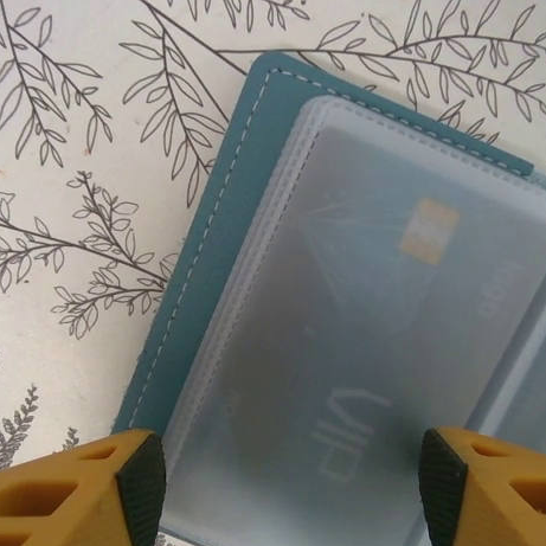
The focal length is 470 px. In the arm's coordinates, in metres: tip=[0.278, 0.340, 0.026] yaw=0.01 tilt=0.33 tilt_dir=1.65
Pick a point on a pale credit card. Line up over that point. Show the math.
Pale credit card: pixel (384, 319)
Going straight down, the gripper lands at: (293, 441)
Error right in the picture ≈ 0.018 m
Error up in the picture ≈ 0.027 m
Picture right, in the arm's axes = (cos(yaw), sin(yaw)) = (cos(0.01), sin(0.01)) = (1.000, 0.010)
Picture up, in the arm's axes = (-sin(yaw), cos(yaw)) = (-0.010, 1.000)
Move = error right × picture right + error up × picture up = 0.018 × (1.000, 0.010) + 0.027 × (-0.010, 1.000) = (0.018, 0.027) m
Target = tip + move = (0.278, 0.340) + (0.018, 0.027) = (0.296, 0.367) m
Length of the move = √(0.018² + 0.027²) = 0.032 m
Lined up already (within 0.02 m)? 0.032 ≥ 0.02, so no
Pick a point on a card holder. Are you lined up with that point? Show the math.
Card holder: pixel (200, 248)
Going straight down, the gripper lands at: (293, 441)
Error right in the picture ≈ -0.019 m
Error up in the picture ≈ 0.041 m
Picture right, in the arm's axes = (cos(yaw), sin(yaw)) = (cos(0.01), sin(0.01)) = (1.000, 0.010)
Picture up, in the arm's axes = (-sin(yaw), cos(yaw)) = (-0.010, 1.000)
Move = error right × picture right + error up × picture up = -0.019 × (1.000, 0.010) + 0.041 × (-0.010, 1.000) = (-0.019, 0.041) m
Target = tip + move = (0.278, 0.340) + (-0.019, 0.041) = (0.259, 0.381) m
Length of the move = √((-0.019)² + 0.041²) = 0.045 m
Lined up (within 0.02 m)? 0.045 ≥ 0.02, so no
